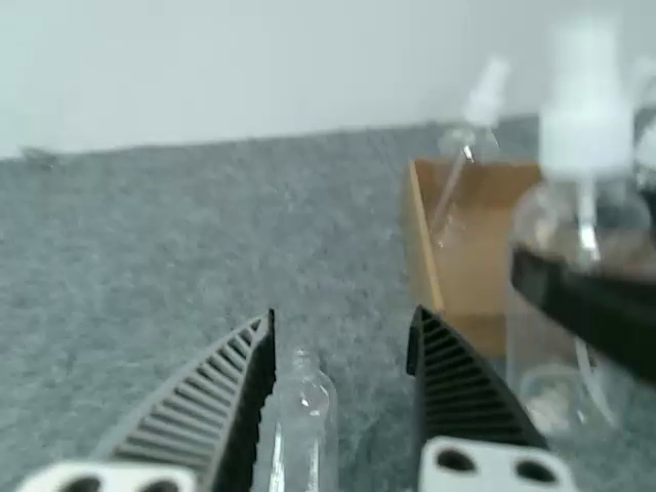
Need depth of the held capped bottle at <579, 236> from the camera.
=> About 5.6 inches
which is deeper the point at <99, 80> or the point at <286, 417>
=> The point at <99, 80>
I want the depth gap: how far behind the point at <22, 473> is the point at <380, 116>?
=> About 11.2 inches
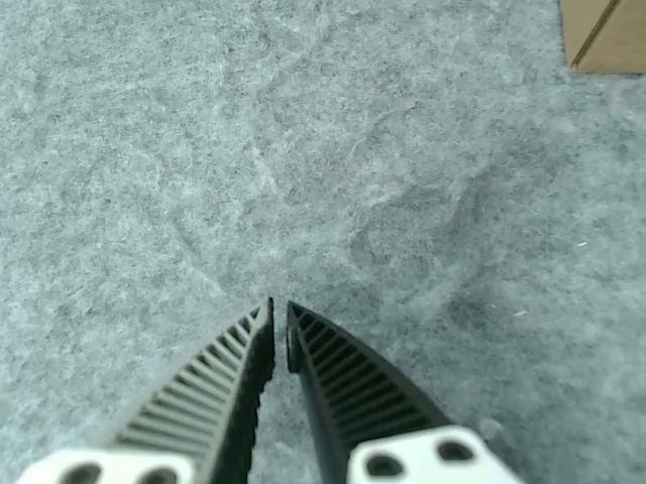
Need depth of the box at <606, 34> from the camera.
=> About 6.7 inches
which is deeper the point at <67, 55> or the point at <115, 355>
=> The point at <67, 55>
